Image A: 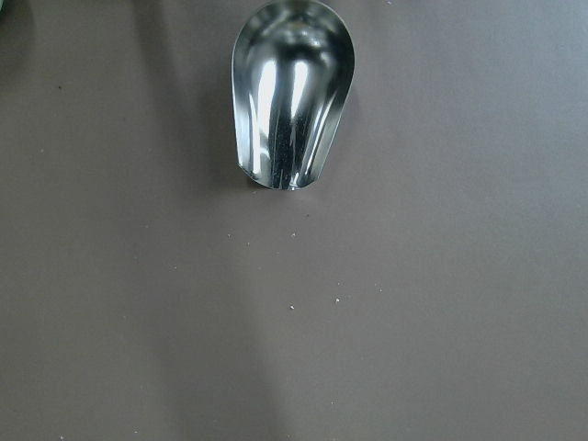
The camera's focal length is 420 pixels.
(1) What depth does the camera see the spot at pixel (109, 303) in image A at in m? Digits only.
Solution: 0.371
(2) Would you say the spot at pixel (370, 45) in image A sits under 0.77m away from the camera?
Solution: yes
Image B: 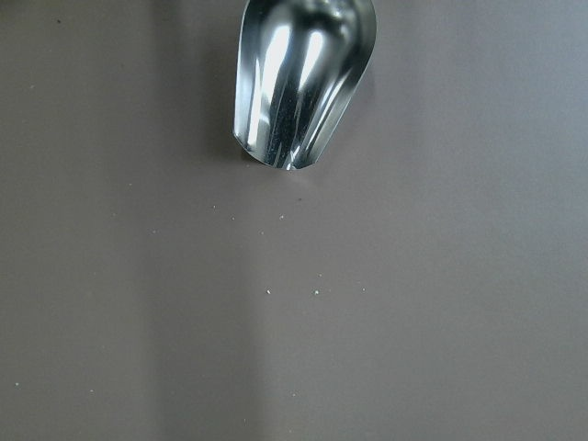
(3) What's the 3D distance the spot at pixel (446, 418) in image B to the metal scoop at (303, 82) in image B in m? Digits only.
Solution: 0.291
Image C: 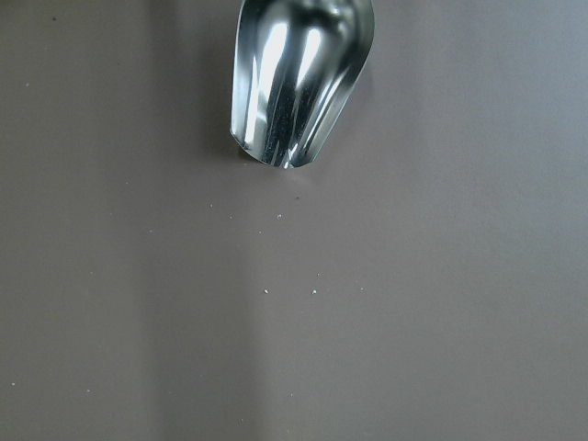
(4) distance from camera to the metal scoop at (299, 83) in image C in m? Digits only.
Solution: 0.316
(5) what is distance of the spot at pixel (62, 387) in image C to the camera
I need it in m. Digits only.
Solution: 0.357
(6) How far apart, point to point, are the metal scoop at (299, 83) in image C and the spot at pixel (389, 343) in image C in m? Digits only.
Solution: 0.216
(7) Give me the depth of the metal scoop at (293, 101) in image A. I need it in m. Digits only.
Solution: 0.347
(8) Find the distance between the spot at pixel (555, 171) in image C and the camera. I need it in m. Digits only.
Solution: 0.333
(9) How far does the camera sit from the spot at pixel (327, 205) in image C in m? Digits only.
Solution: 0.342
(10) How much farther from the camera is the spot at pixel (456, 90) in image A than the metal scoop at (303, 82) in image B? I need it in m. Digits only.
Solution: 0.048
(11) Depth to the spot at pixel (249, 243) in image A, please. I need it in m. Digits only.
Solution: 0.369
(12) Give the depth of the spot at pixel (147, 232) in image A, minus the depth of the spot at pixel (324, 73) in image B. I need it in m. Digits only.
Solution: 0.055
